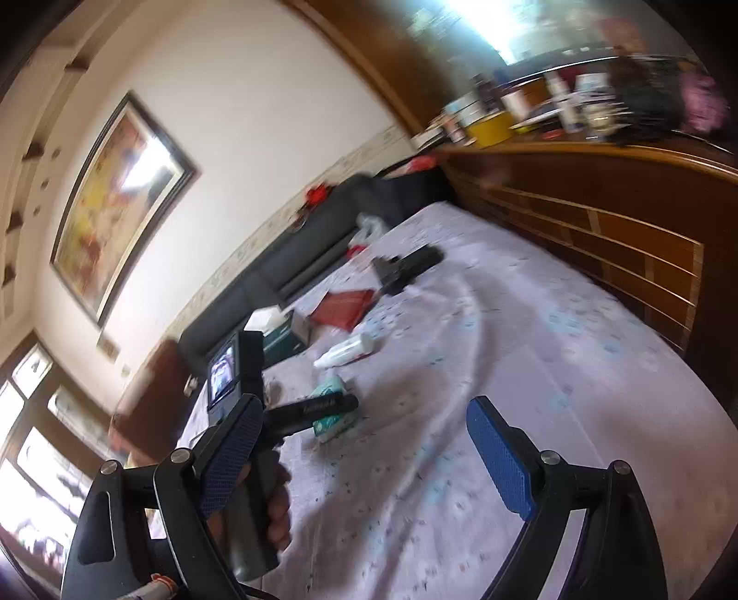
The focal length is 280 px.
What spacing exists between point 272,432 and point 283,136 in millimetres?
1698

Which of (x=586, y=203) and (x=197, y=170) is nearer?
(x=586, y=203)

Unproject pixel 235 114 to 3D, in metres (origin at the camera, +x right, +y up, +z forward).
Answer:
(-0.779, 1.237, 1.249)

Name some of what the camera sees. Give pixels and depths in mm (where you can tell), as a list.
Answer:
- dark sofa (286, 258): 1525 mm
- packet (334, 423)

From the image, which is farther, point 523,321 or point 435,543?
point 523,321

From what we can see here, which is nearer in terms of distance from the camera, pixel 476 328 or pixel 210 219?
pixel 476 328

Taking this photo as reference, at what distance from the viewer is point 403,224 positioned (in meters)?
0.669

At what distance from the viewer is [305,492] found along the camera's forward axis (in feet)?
0.877

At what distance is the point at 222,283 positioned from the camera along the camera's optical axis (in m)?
1.810

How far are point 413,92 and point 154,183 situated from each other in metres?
1.705

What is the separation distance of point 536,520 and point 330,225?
151.8 cm

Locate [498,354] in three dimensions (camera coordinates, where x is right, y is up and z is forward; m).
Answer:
(0.128, -0.034, 0.248)

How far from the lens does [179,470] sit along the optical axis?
0.197 ft

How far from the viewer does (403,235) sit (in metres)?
0.607

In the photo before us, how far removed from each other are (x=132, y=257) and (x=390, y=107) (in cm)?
206.8

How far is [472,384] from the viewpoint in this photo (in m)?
0.243

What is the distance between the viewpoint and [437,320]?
344mm

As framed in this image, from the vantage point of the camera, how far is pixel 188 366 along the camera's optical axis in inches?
72.99
